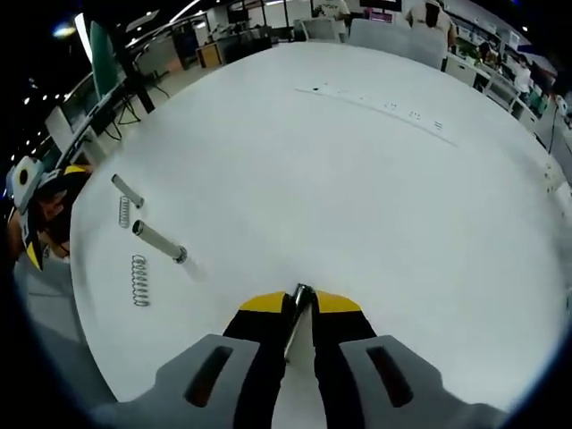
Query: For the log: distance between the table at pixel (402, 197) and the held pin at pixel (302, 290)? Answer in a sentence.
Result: The vector from the table at pixel (402, 197) to the held pin at pixel (302, 290) has a length of 12 cm.
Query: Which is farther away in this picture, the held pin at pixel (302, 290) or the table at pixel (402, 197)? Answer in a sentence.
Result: Of the held pin at pixel (302, 290) and the table at pixel (402, 197), the one sitting further away is the table.
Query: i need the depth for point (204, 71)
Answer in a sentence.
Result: The range from the camera to point (204, 71) is 339 cm.
